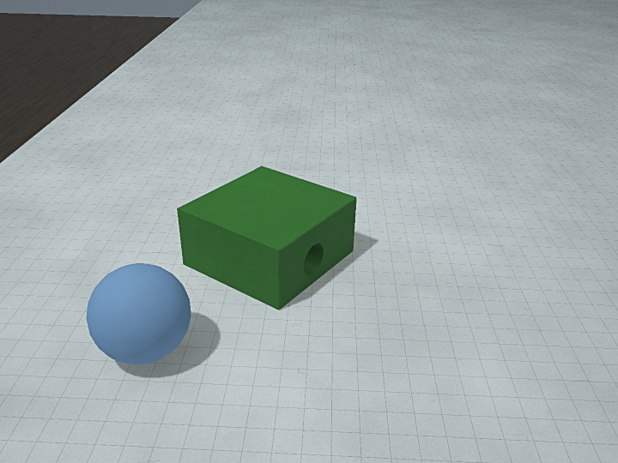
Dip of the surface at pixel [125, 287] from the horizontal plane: 23°
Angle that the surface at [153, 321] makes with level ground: 64°
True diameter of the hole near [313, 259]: 1.6 cm
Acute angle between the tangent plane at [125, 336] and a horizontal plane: 77°
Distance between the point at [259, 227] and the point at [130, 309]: 7.5 cm
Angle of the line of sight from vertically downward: 59°
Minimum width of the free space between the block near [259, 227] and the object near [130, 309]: 3.5 cm
